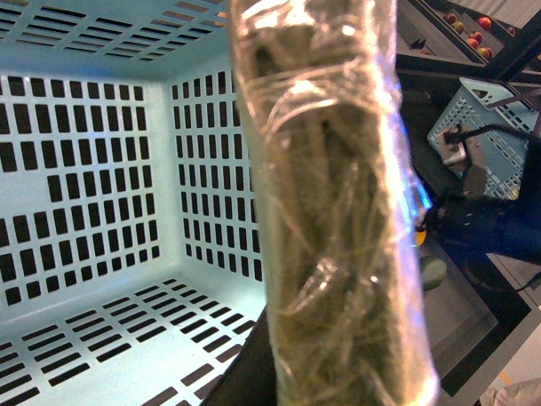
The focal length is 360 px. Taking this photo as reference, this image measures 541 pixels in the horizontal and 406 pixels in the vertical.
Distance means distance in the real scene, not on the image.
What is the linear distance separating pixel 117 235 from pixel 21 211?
7.7 cm

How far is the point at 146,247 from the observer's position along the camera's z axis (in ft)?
1.12

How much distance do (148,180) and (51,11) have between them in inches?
6.43

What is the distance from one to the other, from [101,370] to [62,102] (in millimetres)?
197

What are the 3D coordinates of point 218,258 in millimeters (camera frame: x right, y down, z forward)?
(-48, 51, 324)

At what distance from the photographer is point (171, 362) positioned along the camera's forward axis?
0.794ft

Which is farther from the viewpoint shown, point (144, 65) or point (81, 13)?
point (144, 65)

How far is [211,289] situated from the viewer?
1.049 feet

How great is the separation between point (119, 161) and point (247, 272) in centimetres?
14.7

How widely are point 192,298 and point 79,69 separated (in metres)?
0.21

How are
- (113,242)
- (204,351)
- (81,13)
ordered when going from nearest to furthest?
(81,13)
(204,351)
(113,242)

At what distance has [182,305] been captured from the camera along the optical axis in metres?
0.30

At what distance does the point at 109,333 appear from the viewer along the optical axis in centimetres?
26.8

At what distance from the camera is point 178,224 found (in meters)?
0.35

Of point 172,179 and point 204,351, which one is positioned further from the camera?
point 172,179

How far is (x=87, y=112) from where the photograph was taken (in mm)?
283

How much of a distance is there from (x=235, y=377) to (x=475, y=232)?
365 mm

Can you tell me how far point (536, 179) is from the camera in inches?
11.74

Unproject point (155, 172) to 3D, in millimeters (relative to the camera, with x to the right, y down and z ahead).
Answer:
(-108, -28, 334)

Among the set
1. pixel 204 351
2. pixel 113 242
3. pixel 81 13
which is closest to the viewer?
pixel 81 13

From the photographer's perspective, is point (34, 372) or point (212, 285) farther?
point (212, 285)

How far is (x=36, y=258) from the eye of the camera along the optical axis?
0.901ft

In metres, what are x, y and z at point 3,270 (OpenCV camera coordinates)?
(-0.197, 0.050, 0.261)
